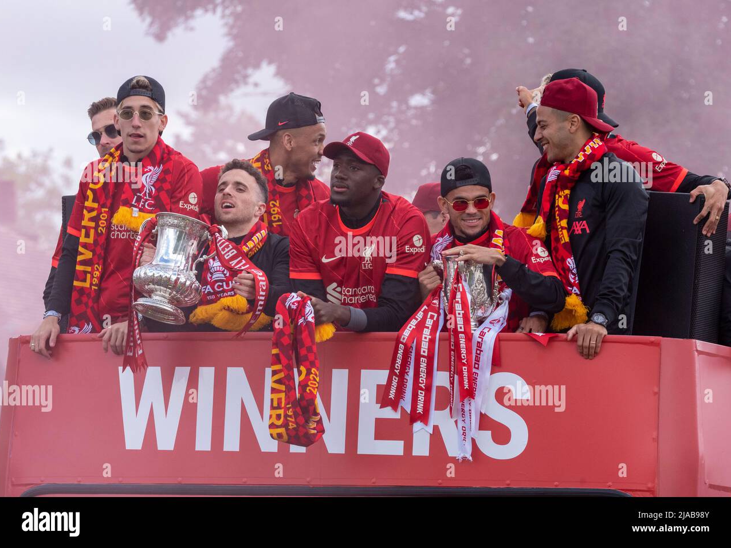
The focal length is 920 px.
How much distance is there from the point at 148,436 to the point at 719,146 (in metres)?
11.4

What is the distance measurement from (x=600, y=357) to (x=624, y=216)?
0.74 meters

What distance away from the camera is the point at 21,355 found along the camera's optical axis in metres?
5.21

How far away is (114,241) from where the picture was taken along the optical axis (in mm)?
5375

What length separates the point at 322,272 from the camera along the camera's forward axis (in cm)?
501

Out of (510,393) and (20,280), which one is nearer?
(510,393)

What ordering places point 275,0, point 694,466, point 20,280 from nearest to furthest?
point 694,466, point 275,0, point 20,280

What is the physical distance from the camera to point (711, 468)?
4328mm

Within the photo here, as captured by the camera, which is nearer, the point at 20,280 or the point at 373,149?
the point at 373,149

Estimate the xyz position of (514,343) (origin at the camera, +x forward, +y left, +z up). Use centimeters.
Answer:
(452, -73, -34)

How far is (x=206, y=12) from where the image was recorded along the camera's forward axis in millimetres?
17516

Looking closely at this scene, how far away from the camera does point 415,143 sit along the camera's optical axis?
1559 centimetres

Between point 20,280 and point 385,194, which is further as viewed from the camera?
point 20,280

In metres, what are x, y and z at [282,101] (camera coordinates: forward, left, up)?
(6.56, 0.59, 1.23)

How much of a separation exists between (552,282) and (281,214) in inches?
87.6

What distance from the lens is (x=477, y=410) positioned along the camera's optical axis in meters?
4.48

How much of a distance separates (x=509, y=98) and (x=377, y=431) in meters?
10.8

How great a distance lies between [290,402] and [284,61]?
13.1 metres

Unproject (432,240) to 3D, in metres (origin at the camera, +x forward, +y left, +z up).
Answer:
(5.16, -0.38, 0.19)

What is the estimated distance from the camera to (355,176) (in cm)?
507

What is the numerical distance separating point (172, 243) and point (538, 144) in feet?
7.51

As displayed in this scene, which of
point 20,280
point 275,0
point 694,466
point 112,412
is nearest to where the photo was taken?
point 694,466
